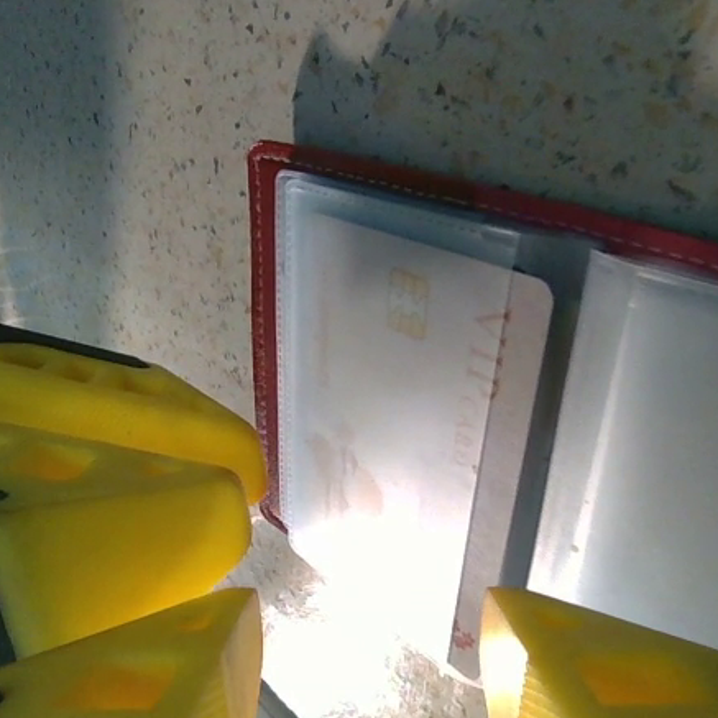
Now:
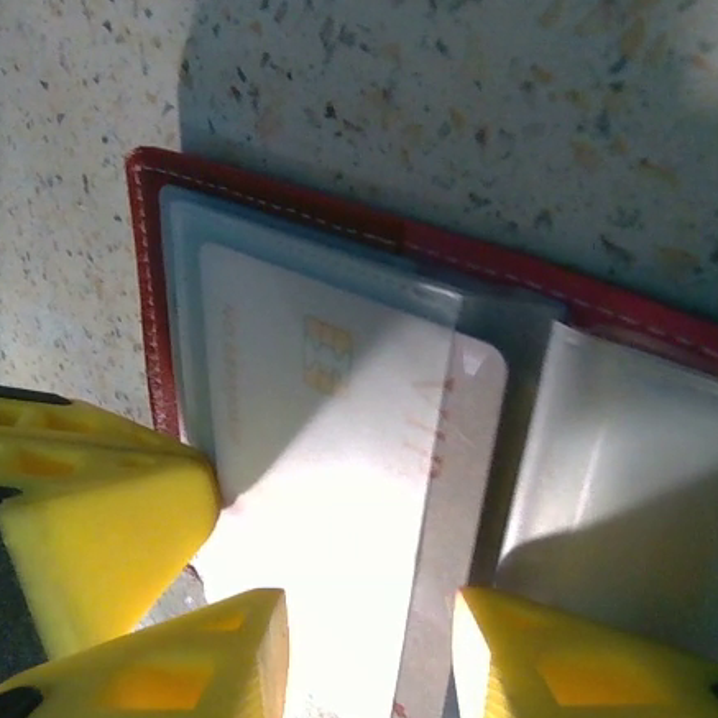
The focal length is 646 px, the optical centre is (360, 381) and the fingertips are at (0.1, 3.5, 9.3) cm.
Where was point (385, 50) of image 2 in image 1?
[490, 35]
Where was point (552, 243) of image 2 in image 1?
[626, 190]
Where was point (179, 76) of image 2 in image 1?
[310, 67]
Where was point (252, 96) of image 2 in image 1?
[373, 80]
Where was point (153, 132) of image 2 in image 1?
[282, 116]
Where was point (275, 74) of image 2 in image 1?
[394, 61]
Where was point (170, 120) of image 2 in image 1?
[297, 105]
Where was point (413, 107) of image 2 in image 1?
[511, 82]
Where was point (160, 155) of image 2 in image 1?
[275, 145]
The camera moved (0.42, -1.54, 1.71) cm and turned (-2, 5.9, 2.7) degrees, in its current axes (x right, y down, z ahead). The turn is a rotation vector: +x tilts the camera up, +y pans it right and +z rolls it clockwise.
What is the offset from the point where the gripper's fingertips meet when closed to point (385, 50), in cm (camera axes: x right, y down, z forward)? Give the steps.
Match in image 1: (490, 35)
Lens distortion: small
Corrected for the turn = (490, 35) rotated by (2, -5.9, -2.7) degrees = (407, 6)
Parallax in y = 6 - 50 = -44 px
Pixels from centre = 6 - 381 = -375 px
Depth = (focal length × move down - pixels from centre × move ahead) / parallax = (646 × (-1.54) - (-375) × 1.71) / (-44) = (-994.84 - (-641.25)) / (-44) = -353.59 / (-44) = 8.0 cm
Right of the camera = (x - centre x) × depth / focal length = (385 - 360) × 8.0 / 646 = 0.3 cm
Down from the camera = (y - centre y) × depth / focal length = (50 - 381) × 8.0 / 646 = -4.1 cm
From the fingertips = (right, down, depth) - fingertips = (0.3, -4.1, 8.0) - (0.1, 3.5, 9.3) = (0.2, -7.6, -1.3) cm
Would closing now pinch that exact spot? no
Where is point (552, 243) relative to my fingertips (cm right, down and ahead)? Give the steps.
Match in image 1: (626, 190)
Lens distortion: small
Corrected for the turn = (626, 190) rotated by (2, -5.9, -2.7) degrees = (544, 162)
Parallax in y = 162 - 243 = -81 px
Pixels from centre = 162 - 381 = -219 px
Depth = (focal length × move down - pixels from centre × move ahead) / parallax = (646 × (-1.54) - (-219) × 1.71) / (-81) = (-994.84 - (-374.49)) / (-81) = -620.35 / (-81) = 7.7 cm
Right of the camera = (x - centre x) × depth / focal length = (552 - 360) × 7.7 / 646 = 2.3 cm
Down from the camera = (y - centre y) × depth / focal length = (243 - 381) × 7.7 / 646 = -1.6 cm
From the fingertips = (right, down, depth) - fingertips = (2.3, -1.6, 7.7) - (0.1, 3.5, 9.3) = (2.2, -5.1, -1.6) cm
Would closing now pinch that exact spot? no
